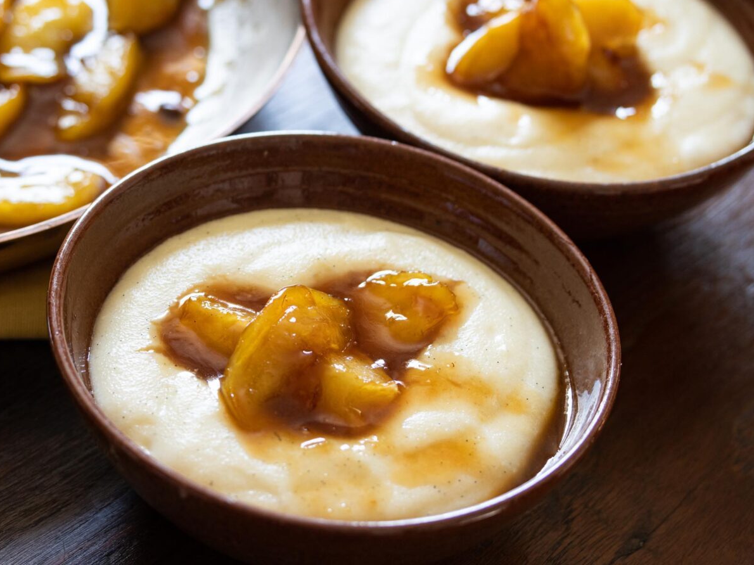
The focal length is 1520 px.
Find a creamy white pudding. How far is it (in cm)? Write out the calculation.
Position in the image: (311, 472)
Edges: (93, 336), (561, 414)
Size in the image = √((561 − 93)² + (414 − 336)²) = 474 px
Actual size ≈ 11.7 cm
Distance = focal length × actual size ÷ size in the image = 1520 × 11.7 ÷ 474 = 37.5 cm
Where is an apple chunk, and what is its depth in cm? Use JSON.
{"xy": [20, 190], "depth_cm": 46.5}
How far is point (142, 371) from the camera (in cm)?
37.7
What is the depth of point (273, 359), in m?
0.37
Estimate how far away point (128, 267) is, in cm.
40.7
